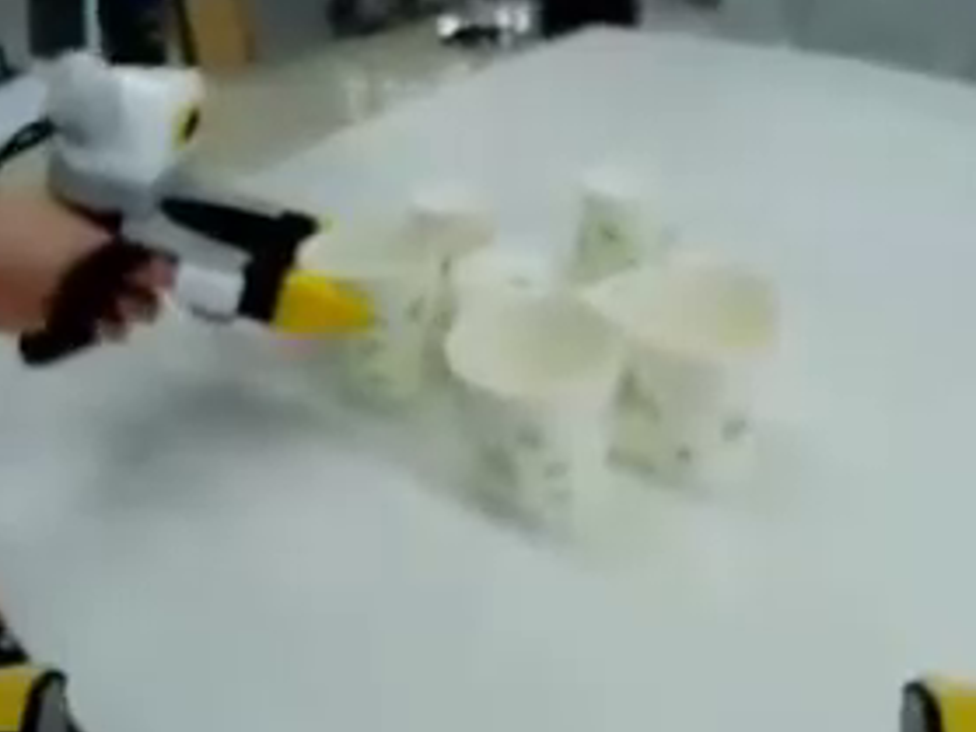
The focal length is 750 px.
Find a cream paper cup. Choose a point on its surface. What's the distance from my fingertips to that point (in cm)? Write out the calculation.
Where the fingertips would meet: at (534, 662), depth ≈ 12.8 cm
Cream paper cup: at (533, 362), depth ≈ 29.8 cm
Forward = object depth − fingertip depth = 29.8 − 12.8 = 17.0 cm
Right of the fingertips ≈ 1.3 cm
Down from the fingertips ≈ -5.4 cm
Straight-line distance = √(forward² + right² + down²) = √(17.0² + 1.3² + (-5.4)²) = 17.9 cm
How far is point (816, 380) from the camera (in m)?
0.381
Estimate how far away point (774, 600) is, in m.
0.272
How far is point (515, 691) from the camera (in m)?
0.257
